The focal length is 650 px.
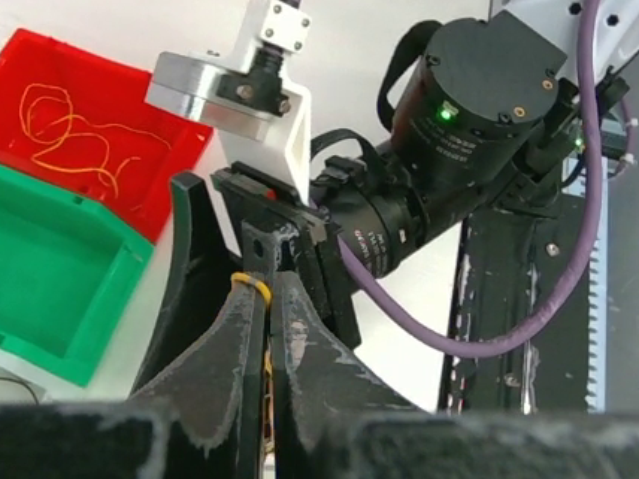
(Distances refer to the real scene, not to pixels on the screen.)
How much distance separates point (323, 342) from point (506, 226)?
0.527 meters

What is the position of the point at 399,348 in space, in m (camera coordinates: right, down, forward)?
(0.065, 0.089, 0.543)

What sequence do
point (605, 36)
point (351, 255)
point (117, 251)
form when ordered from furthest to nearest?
1. point (117, 251)
2. point (605, 36)
3. point (351, 255)

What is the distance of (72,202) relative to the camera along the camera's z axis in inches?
18.35

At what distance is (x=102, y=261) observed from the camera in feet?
1.737

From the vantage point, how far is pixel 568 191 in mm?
619

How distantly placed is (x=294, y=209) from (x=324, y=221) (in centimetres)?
1.3

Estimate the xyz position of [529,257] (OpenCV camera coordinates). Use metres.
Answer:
(0.185, 0.015, 0.587)

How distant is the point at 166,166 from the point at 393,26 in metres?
0.297

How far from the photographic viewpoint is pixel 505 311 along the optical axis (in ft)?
1.857

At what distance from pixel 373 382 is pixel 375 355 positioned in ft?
1.514

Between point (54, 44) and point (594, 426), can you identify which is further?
point (54, 44)

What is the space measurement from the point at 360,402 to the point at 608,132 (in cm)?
64.7

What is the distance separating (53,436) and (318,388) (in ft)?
0.169

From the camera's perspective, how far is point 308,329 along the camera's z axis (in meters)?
0.105

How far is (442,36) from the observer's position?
267 millimetres

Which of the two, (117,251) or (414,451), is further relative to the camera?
(117,251)

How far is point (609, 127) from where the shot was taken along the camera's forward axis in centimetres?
65.1

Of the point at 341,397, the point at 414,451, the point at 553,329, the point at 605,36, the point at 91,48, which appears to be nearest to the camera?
the point at 414,451

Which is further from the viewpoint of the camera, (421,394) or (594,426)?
(421,394)

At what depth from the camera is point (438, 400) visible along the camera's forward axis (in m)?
0.533

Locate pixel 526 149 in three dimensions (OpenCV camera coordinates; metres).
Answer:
(0.110, -0.048, 0.350)

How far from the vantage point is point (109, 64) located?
1.685ft
